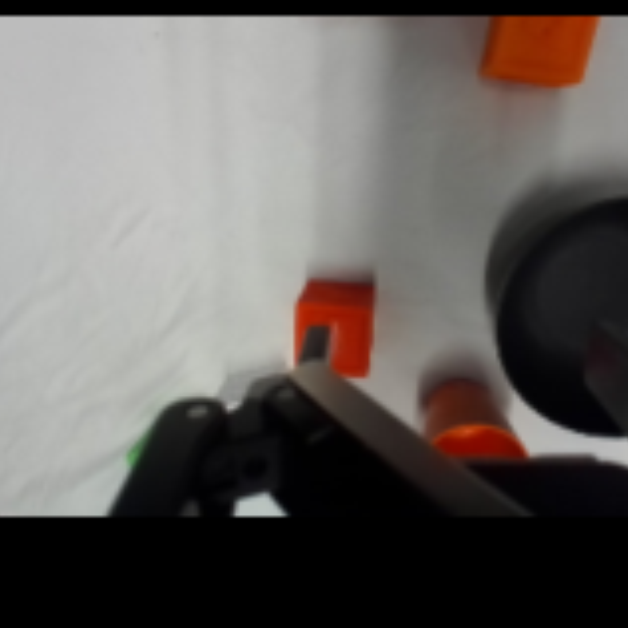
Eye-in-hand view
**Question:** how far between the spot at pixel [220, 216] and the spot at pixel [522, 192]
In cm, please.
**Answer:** roughly 23.6 centimeters

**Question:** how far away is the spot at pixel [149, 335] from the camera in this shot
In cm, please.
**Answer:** roughly 43.9 centimeters

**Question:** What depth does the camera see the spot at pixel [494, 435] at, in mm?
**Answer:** roughly 361 millimeters

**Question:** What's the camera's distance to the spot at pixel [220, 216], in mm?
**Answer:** roughly 389 millimeters

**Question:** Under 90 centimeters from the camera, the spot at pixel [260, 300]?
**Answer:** yes

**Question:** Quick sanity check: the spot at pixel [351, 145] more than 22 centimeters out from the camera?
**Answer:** yes

